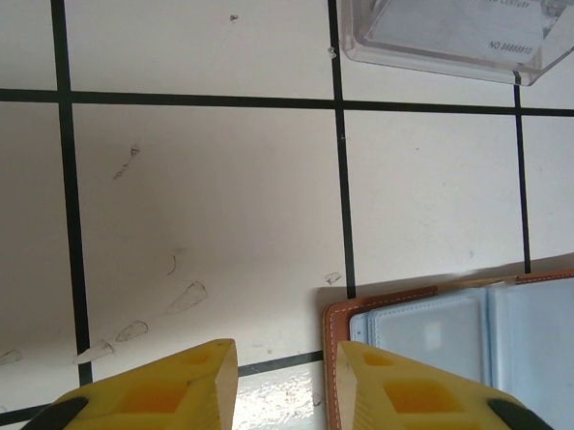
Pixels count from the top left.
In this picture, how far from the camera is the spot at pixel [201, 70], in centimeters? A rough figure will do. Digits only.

14

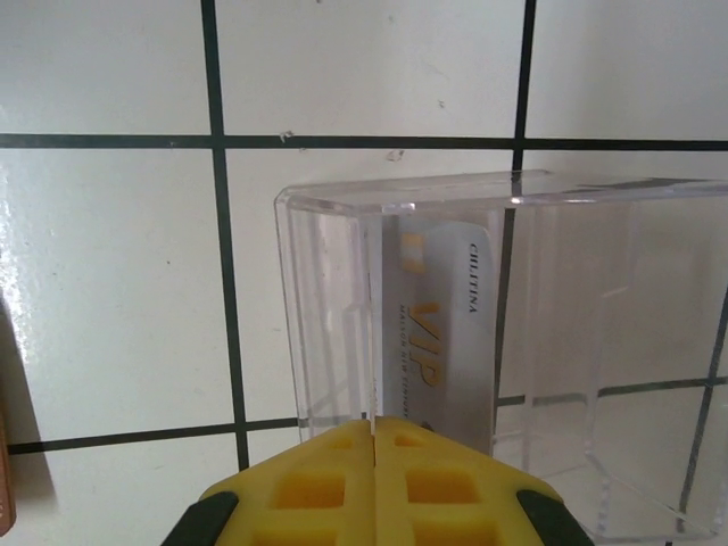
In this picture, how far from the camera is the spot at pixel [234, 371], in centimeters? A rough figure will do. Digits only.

16

